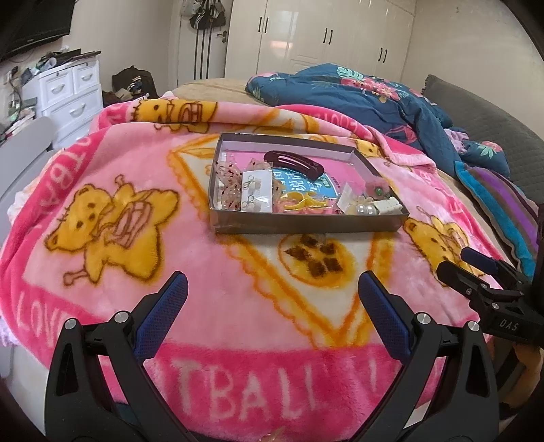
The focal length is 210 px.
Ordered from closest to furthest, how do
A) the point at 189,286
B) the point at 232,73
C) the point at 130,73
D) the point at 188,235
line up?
the point at 189,286
the point at 188,235
the point at 130,73
the point at 232,73

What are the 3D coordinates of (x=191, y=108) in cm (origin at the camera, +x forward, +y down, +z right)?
(41.3, -24.9, -18.5)

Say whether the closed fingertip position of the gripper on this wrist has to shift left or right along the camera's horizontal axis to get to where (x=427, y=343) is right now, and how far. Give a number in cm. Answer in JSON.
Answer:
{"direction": "right", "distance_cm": 5.7}

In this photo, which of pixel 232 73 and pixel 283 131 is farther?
pixel 232 73

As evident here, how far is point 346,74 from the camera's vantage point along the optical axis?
61.4cm

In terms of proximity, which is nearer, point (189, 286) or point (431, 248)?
point (189, 286)

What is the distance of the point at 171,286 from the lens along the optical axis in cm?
9.3

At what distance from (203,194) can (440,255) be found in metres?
0.405

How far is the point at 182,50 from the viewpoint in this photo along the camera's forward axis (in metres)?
2.199

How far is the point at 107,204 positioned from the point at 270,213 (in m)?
0.249

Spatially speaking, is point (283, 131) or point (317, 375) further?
point (283, 131)

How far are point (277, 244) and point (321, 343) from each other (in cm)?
12.7

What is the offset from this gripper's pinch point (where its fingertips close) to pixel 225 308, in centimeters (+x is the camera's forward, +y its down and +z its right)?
(4.9, 5.1, -4.3)

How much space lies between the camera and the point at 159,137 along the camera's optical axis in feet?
1.277

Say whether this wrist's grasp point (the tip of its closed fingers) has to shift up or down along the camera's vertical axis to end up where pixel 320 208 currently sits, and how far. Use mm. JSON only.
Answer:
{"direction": "up", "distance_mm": 47}

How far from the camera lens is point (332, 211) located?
29.9cm

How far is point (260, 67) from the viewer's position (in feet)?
6.919

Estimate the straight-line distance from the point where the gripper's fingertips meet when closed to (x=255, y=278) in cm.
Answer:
8.6

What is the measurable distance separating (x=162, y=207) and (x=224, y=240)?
10.6 centimetres

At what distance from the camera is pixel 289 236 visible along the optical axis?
0.867ft

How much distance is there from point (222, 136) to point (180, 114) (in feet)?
0.467

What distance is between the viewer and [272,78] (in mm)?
787

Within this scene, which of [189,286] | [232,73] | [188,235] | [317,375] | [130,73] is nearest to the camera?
[317,375]

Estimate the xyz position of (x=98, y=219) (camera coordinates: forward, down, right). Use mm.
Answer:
(218, 4, -241)

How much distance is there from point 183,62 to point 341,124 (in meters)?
3.166

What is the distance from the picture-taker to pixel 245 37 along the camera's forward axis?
1814 millimetres

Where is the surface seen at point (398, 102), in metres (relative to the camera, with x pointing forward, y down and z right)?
(0.558, -0.405, 0.447)
